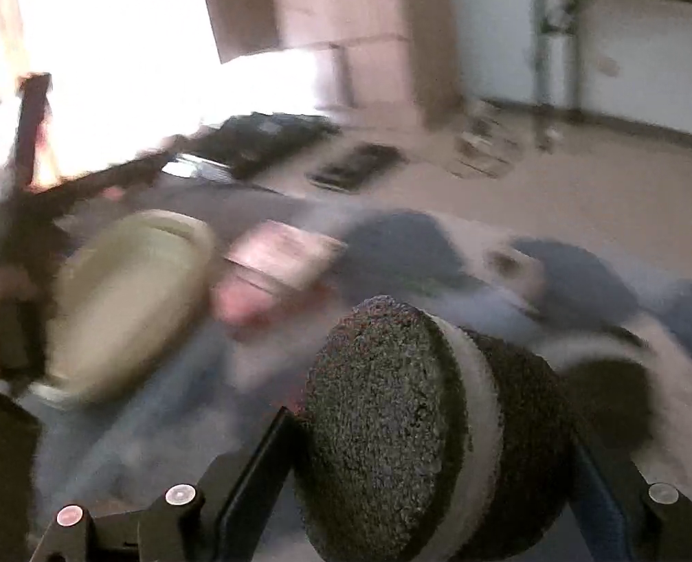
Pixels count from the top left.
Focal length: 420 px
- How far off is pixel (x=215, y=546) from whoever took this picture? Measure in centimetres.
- Around 6.5cm.
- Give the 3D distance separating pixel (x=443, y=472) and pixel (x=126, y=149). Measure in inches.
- ~97.2in
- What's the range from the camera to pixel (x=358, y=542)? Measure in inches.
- Its depth is about 3.2in.
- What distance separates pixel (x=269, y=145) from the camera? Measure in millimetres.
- Depth: 2005mm.
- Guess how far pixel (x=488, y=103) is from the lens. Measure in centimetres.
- It's about 209.0cm away.
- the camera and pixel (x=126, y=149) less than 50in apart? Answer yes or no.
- no
